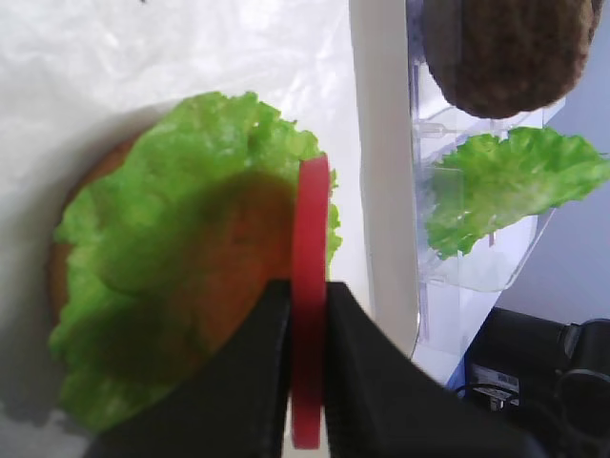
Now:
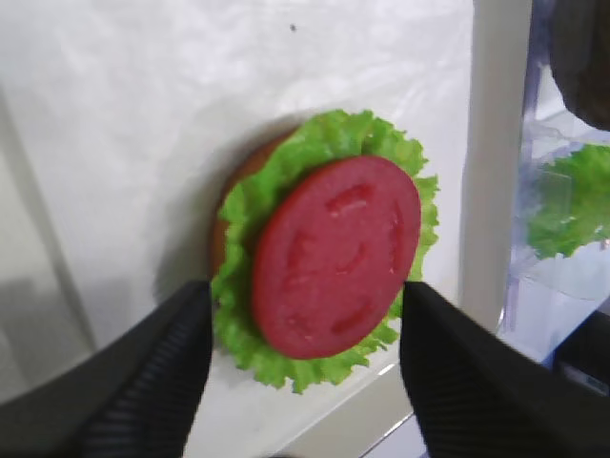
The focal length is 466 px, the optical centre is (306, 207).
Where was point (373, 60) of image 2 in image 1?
[247, 44]
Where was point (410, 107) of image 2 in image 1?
[296, 101]
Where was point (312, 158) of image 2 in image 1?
[185, 153]
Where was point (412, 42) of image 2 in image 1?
[289, 27]
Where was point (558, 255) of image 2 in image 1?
[458, 252]
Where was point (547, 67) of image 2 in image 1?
[424, 64]
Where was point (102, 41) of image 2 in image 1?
out of view
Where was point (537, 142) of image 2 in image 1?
[424, 140]
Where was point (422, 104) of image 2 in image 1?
[309, 98]
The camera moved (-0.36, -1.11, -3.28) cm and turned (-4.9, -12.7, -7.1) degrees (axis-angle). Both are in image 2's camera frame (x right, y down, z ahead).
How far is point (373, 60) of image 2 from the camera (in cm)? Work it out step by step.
Same point in image 1: (247, 44)
Lens distortion: small
With the camera's turn undone = (247, 44) rotated by (4.9, 12.7, 7.1) degrees = (374, -2)
Disparity in y = -2 − 60 = -62 px
Pixels from centre = -2 − 207 = -209 px
Depth = (focal length × move down − pixels from centre × move ahead) / disparity = (466 × (-1.11) − (-209) × (-3.28)) / (-62) = (-517.26 − 685.52) / (-62) = -1202.78 / (-62) = 19.4 cm
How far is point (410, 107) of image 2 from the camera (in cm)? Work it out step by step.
Same point in image 1: (296, 101)
Lens distortion: small
With the camera's turn undone = (296, 101) rotated by (4.9, 12.7, 7.1) degrees = (418, 61)
Disparity in y = 61 − 107 = -46 px
Pixels from centre = 61 − 207 = -146 px
Depth = (focal length × move down − pixels from centre × move ahead) / disparity = (466 × (-1.11) − (-146) × (-3.28)) / (-46) = (-517.26 − 478.88) / (-46) = -996.14 / (-46) = 21.7 cm
